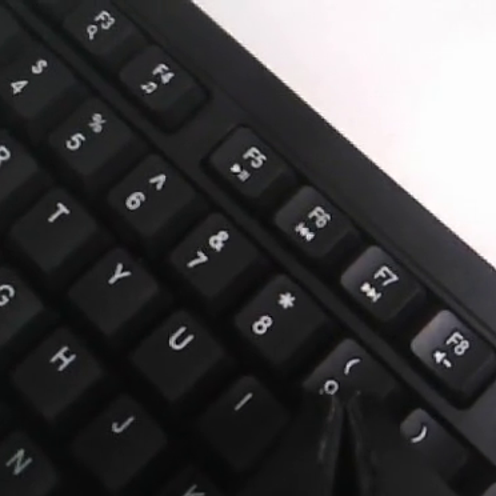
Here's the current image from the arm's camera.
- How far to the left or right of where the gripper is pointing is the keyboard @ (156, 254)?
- Left by 3.8 cm.
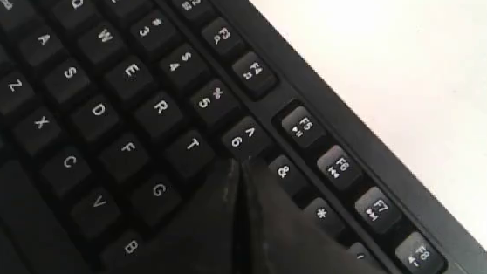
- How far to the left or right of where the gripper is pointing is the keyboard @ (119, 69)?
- Left by 4.5 cm.
